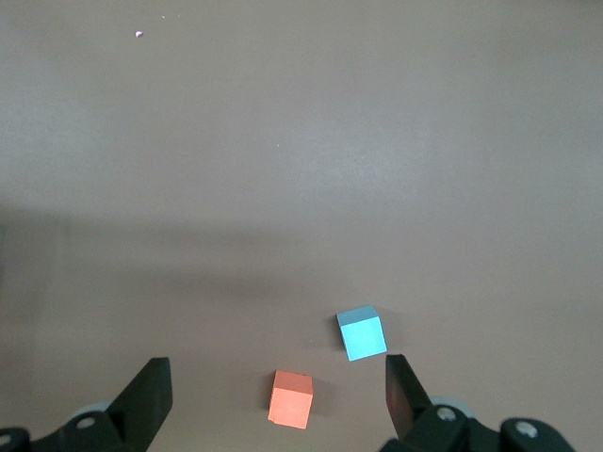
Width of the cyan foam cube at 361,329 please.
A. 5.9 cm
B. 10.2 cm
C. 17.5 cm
A.
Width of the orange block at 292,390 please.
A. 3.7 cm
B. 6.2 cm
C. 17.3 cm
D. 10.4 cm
B.
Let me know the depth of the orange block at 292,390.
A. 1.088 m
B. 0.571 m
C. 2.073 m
B.
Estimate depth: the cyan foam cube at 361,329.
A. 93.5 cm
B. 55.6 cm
B.
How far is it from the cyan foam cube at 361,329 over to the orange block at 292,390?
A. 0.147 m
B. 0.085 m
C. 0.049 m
A.
